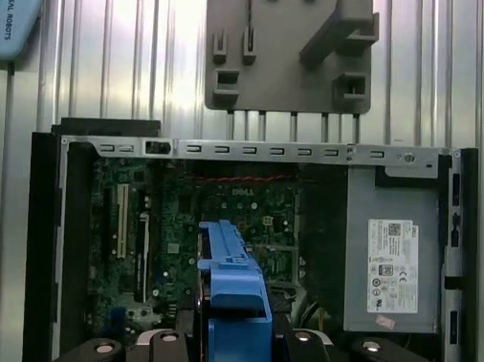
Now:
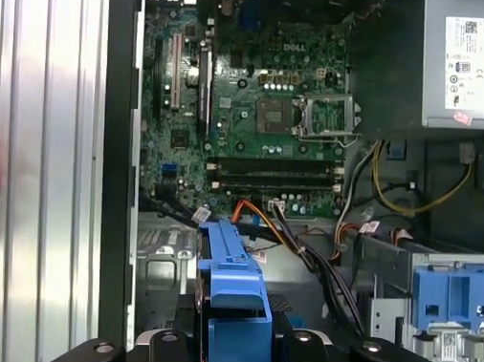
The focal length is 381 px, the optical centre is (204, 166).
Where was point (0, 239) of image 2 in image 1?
out of view
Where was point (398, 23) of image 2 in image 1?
[330, 204]
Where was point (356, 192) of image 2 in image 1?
hidden
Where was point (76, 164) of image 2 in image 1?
hidden
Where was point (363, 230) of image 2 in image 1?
out of view
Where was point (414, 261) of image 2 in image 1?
out of view
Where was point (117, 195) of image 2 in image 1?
out of view
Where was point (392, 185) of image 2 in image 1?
hidden
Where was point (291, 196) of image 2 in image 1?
hidden
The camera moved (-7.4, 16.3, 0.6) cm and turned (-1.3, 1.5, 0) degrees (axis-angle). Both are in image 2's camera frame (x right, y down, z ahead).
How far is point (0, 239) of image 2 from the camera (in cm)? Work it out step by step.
Match in image 1: out of view, so can't triangulate
Estimated depth ≈ 45.5 cm
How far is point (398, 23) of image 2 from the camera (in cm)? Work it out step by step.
Match in image 1: (330, 204)
Lens distortion: small
With the camera's turn undone = (330, 204) rotated by (1.3, -1.5, 0) degrees = (319, 195)
Shift in y = 195 - 23 = 172 px
Pixels from centre = 195 - 166 = 29 px
Depth = (focal length · move down - pixels from centre · move ahead) / shift = (381 · 16.3 - 29 · 0.6) / 172 = (6210.3 - 17.4) / 172 = 6192.9 / 172 = 36.0 cm
